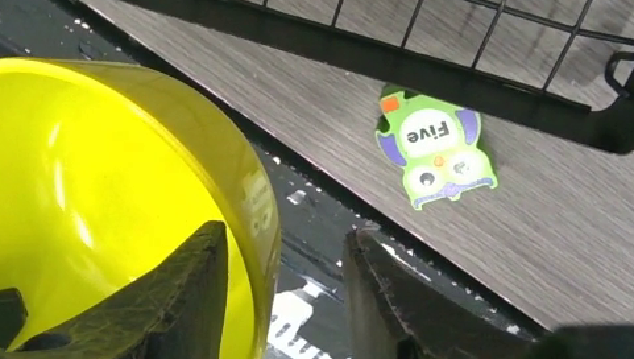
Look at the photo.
From the lens, pixel x=82, y=268 is about 19.3 centimetres away.
Weighing pixel x=204, y=211 against pixel x=534, y=70 for camera distance, the nearer is pixel x=204, y=211.
Pixel x=417, y=182 and pixel x=193, y=285 differ in depth, and the closer of them is pixel x=193, y=285.
The distance from the camera to pixel x=450, y=321 comes out to 8.5 centimetres.
The distance from pixel x=450, y=321 to pixel x=534, y=70 is 24.0 centimetres.
Relative to the camera, pixel x=369, y=107 sits at a depth of 32.0 centimetres.
